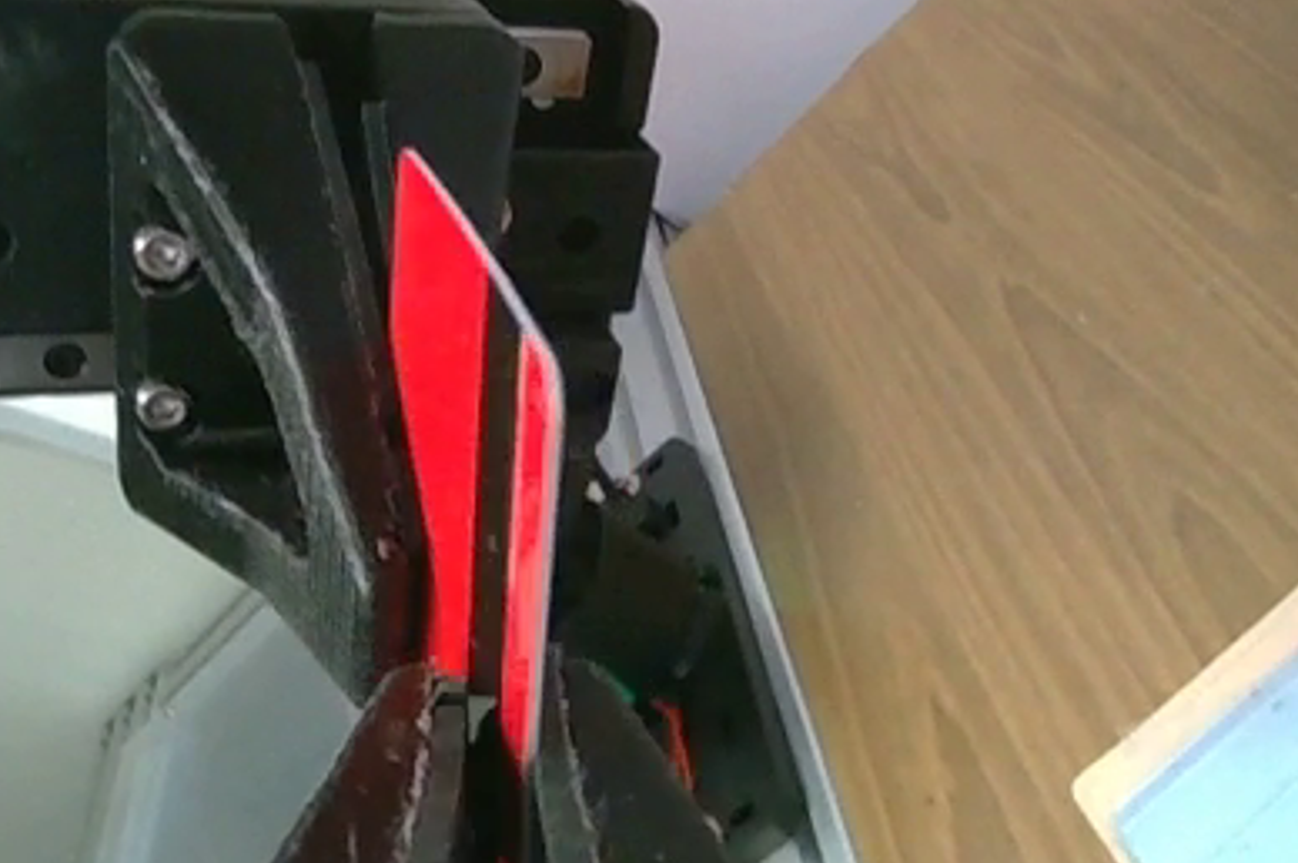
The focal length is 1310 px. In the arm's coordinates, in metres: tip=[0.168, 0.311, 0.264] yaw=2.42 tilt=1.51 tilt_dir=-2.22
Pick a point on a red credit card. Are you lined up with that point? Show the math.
Red credit card: at (470, 349)
Where the gripper would land, going straight down: (500, 736)
Error right in the picture: about 0.017 m, ignoring height (the point only appears left of the landing spot because of the viewpoint)
Error up in the picture: about 0.014 m
Picture right, in the arm's axes = (cos(yaw), sin(yaw)) = (cos(2.42), sin(2.42)) = (-0.751, 0.661)
Picture up, in the arm's axes = (-sin(yaw), cos(yaw)) = (-0.661, -0.751)
Move = error right * picture right + error up * picture up = 0.017 * (-0.751, 0.661) + 0.014 * (-0.661, -0.751) = (-0.022, 0.001) m
Target = tip + move = (0.168, 0.311) + (-0.022, 0.001) = (0.146, 0.312) m
Distance to move = sqrt((-0.022)^2 + 0.001^2) = 0.022 m
Lined up (within 0.02 m)? 0.022 >= 0.02, so no
